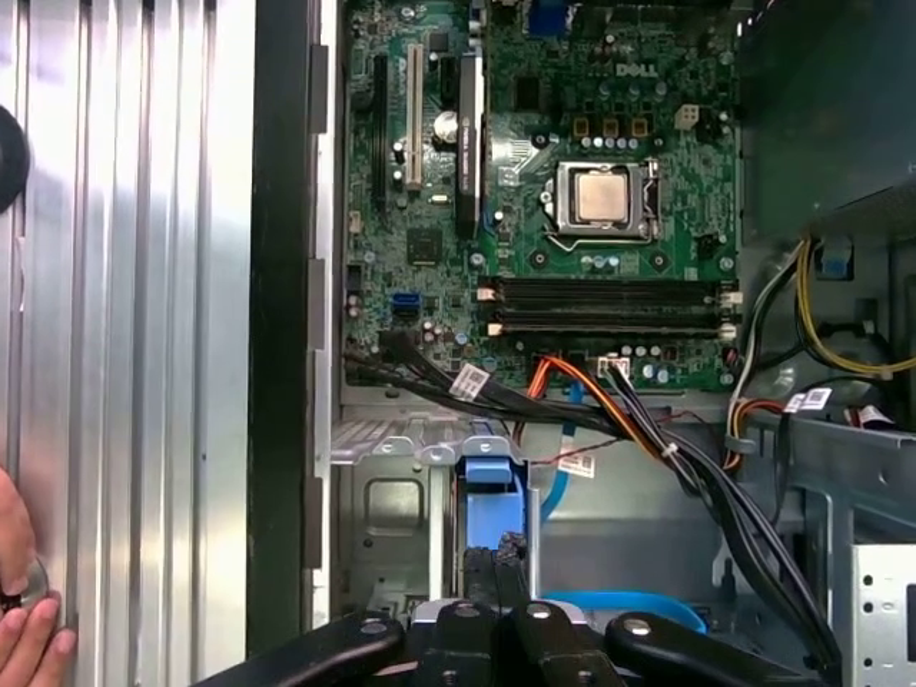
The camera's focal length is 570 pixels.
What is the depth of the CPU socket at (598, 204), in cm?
35.8
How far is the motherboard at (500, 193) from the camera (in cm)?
35.6
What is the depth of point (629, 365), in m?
0.347
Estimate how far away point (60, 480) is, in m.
0.362
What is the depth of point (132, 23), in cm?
36.6
